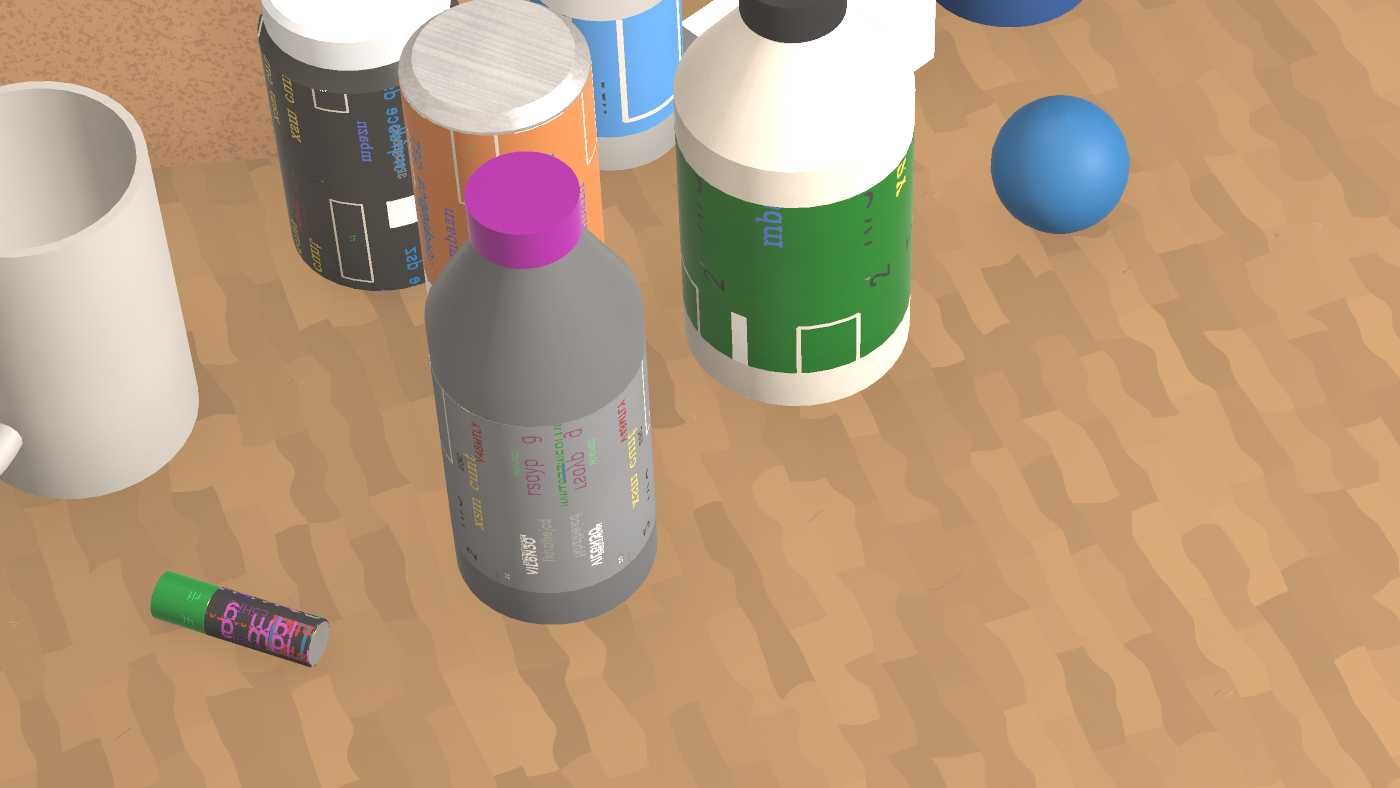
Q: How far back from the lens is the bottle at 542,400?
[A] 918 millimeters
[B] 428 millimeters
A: A
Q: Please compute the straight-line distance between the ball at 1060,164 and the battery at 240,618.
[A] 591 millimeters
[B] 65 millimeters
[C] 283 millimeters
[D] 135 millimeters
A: C
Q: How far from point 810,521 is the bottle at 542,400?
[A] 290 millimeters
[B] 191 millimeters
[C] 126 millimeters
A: C
